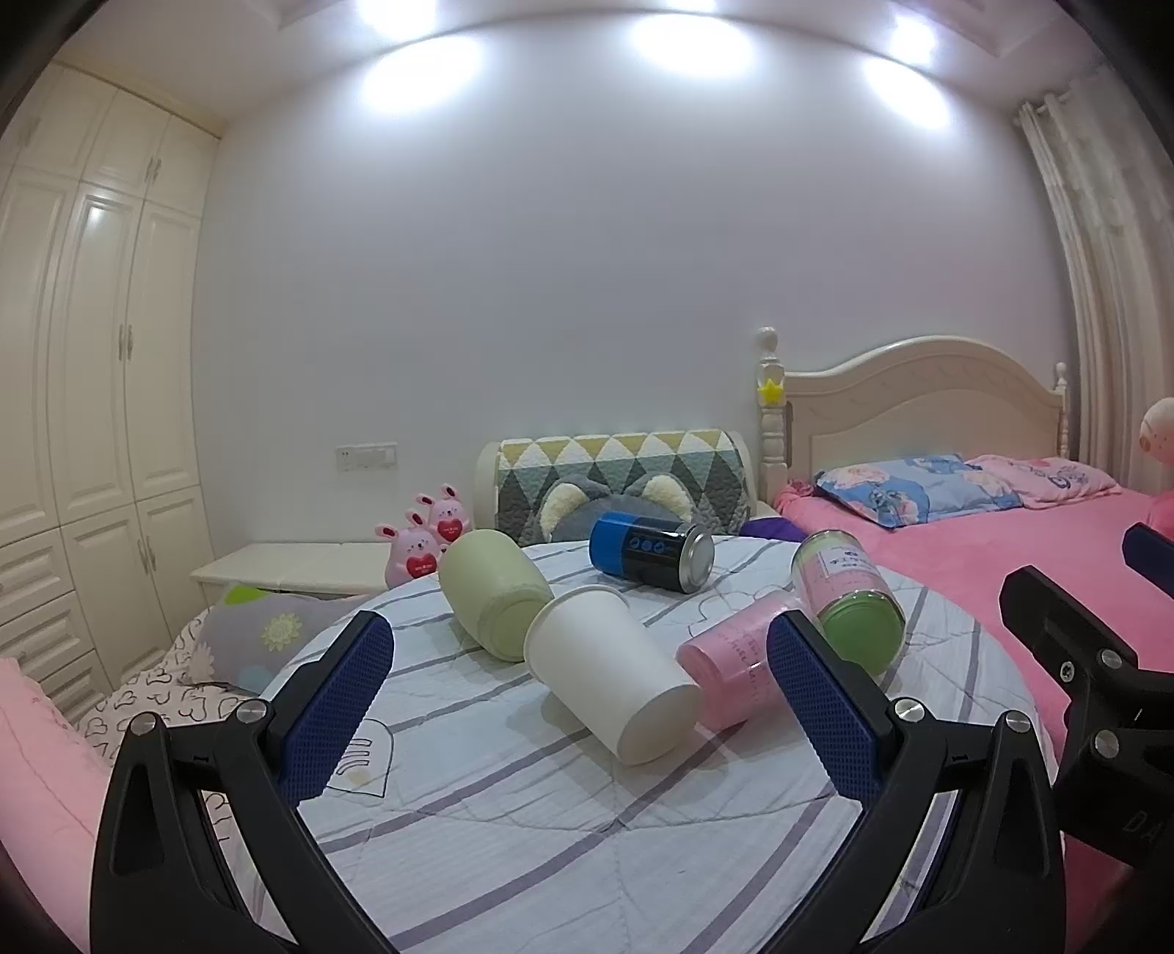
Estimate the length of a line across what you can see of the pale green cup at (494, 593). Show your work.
Actual size ≈ 7.2 cm
Endpoints: (462, 626), (529, 559)
Apparent size = √((529 − 462)² + (626 − 559)²) = 95 px
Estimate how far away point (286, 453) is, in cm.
142.7
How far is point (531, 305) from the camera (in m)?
1.293
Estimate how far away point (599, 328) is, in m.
1.296
